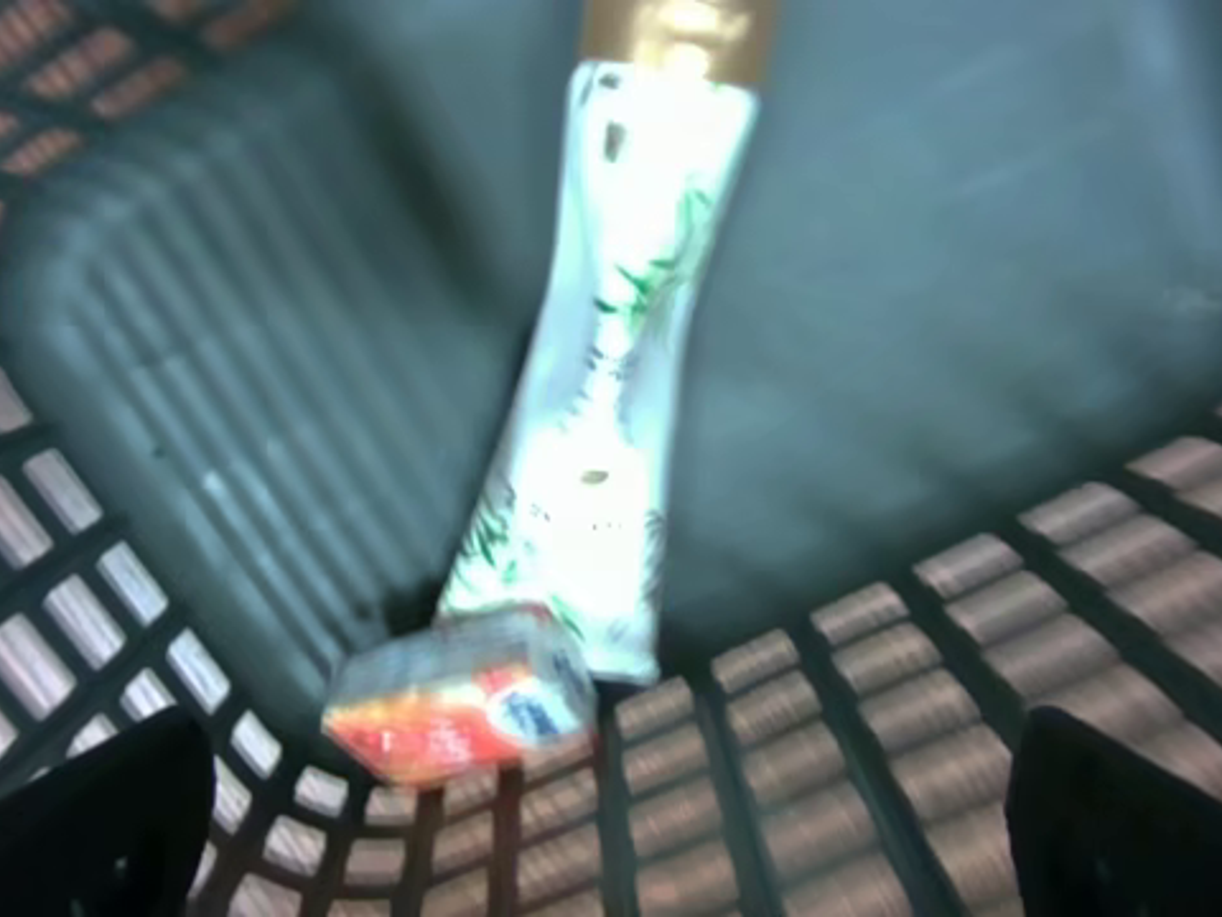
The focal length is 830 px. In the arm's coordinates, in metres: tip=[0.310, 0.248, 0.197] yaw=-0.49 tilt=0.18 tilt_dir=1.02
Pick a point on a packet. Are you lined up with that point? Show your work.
Packet: pixel (459, 699)
Where the gripper would land: (589, 444)
Gap right in the picture ≈ -0.038 m
Gap up in the picture ≈ -0.079 m
Picture right, in the arm's axes = (cos(yaw), sin(yaw)) = (cos(-0.49), sin(-0.49)) = (0.882, -0.471)
Picture up, in the arm's axes = (-sin(yaw), cos(yaw)) = (0.471, 0.882)
Move = gap right × picture right + gap up × picture up = -0.038 × (0.882, -0.471) + (-0.079) × (0.471, 0.882) = (-0.071, -0.052) m
New position = tip + move = (0.310, 0.248) + (-0.071, -0.052) = (0.239, 0.196) m
Length of the move = √((-0.071)² + (-0.052)²) = 0.088 m
Lined up (within 0.02 m)? 0.088 ≥ 0.02, so no
